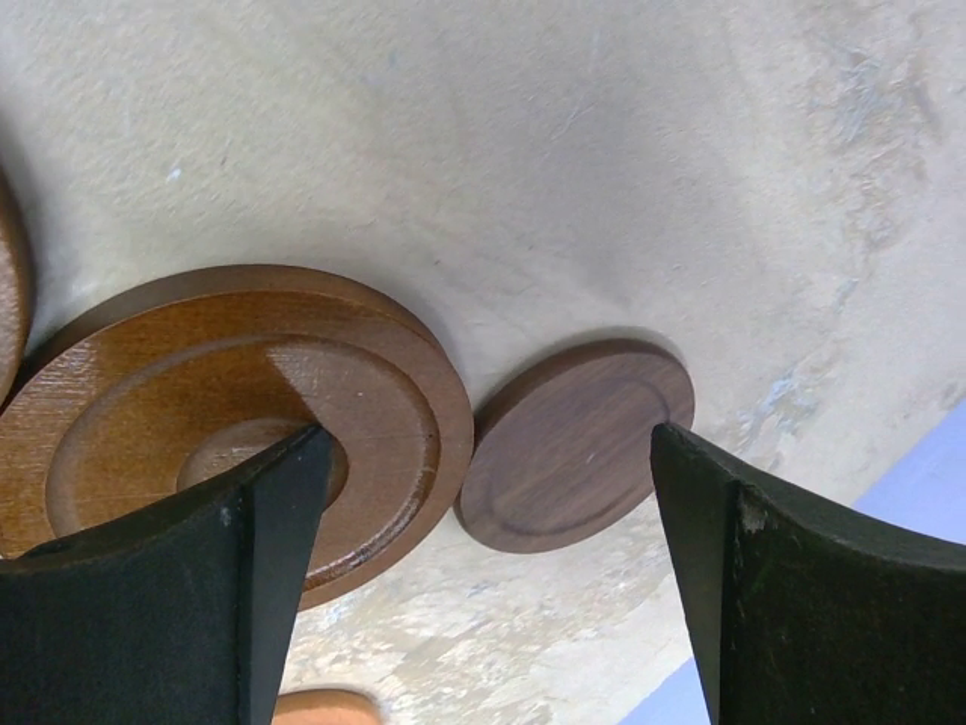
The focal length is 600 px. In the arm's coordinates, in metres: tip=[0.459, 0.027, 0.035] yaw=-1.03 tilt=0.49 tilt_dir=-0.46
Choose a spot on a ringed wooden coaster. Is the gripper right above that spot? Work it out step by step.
Ringed wooden coaster: pixel (15, 260)
Spot straight below the gripper: (470, 406)
Error right in the picture ≈ -0.079 m
Error up in the picture ≈ 0.059 m
Picture right, in the arm's axes = (cos(yaw), sin(yaw)) = (cos(-1.03), sin(-1.03)) = (0.515, -0.857)
Picture up, in the arm's axes = (-sin(yaw), cos(yaw)) = (0.857, 0.515)
Move = error right × picture right + error up × picture up = -0.079 × (0.515, -0.857) + 0.059 × (0.857, 0.515) = (0.010, 0.098) m
New position = tip + move = (0.459, 0.027) + (0.010, 0.098) = (0.469, 0.125) m
Length of the move = √(0.010² + 0.098²) = 0.099 m
Lined up (within 0.02 m)? 0.099 ≥ 0.02, so no
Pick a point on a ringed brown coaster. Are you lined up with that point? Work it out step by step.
Ringed brown coaster: pixel (562, 461)
Spot straight below the gripper: (470, 406)
Error right in the picture ≈ 0.033 m
Error up in the picture ≈ -0.038 m
Picture right, in the arm's axes = (cos(yaw), sin(yaw)) = (cos(-1.03), sin(-1.03)) = (0.515, -0.857)
Picture up, in the arm's axes = (-sin(yaw), cos(yaw)) = (0.857, 0.515)
Move = error right × picture right + error up × picture up = 0.033 × (0.515, -0.857) + (-0.038) × (0.857, 0.515) = (-0.016, -0.048) m
New position = tip + move = (0.459, 0.027) + (-0.016, -0.048) = (0.443, -0.021) m
Length of the move = √((-0.016)² + (-0.048)²) = 0.051 m
Lined up (within 0.02 m)? 0.051 ≥ 0.02, so no
